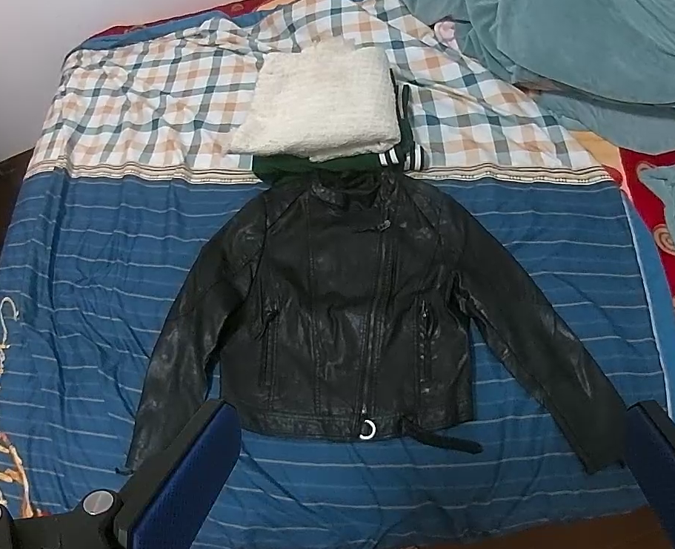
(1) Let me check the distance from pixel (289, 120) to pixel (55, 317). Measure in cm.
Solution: They're about 62.5 centimeters apart.
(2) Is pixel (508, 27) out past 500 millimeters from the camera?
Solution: Yes.
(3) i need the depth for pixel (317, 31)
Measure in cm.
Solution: The depth is 101.2 centimeters.
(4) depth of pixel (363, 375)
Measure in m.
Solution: Looks like 0.682 meters.
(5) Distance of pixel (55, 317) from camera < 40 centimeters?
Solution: No.
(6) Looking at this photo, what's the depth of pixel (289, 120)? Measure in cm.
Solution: Pixel (289, 120) sits about 79.2 centimeters away.
